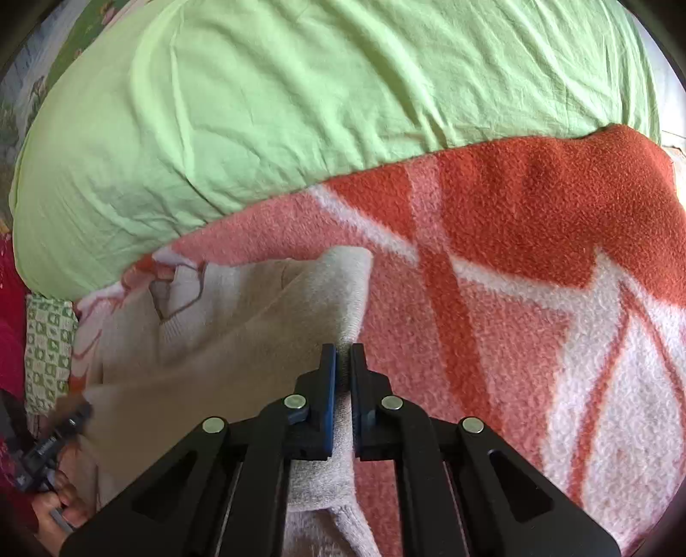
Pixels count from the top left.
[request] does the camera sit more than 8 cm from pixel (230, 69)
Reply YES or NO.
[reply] YES
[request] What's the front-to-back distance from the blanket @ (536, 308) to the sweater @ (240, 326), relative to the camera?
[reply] about 8.1 cm
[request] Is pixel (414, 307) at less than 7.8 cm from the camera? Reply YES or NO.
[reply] NO
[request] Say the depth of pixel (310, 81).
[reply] about 17.8 cm
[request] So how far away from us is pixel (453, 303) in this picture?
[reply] about 17.5 cm
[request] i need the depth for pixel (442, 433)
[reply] about 6.7 cm
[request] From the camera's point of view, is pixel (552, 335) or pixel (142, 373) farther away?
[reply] pixel (142, 373)
